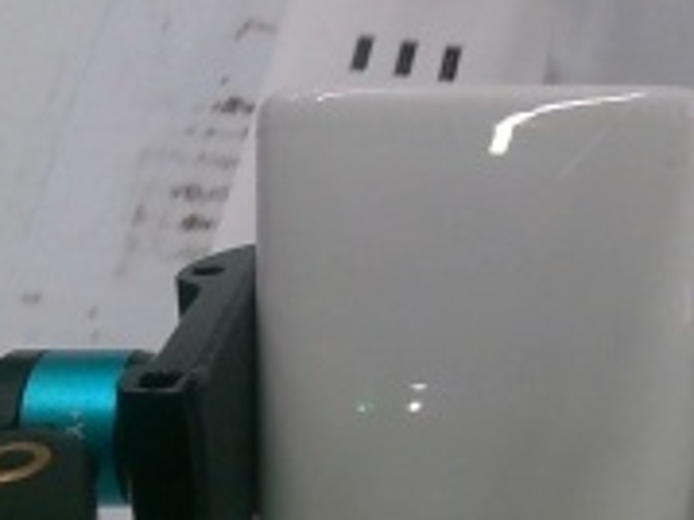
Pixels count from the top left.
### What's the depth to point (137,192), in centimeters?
29.7 centimeters

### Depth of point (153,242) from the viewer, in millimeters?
289 millimeters

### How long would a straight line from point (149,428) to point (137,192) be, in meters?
0.232 meters

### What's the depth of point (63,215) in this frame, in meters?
0.300 meters

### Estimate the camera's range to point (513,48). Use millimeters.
258 millimeters

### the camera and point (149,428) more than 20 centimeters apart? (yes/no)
No

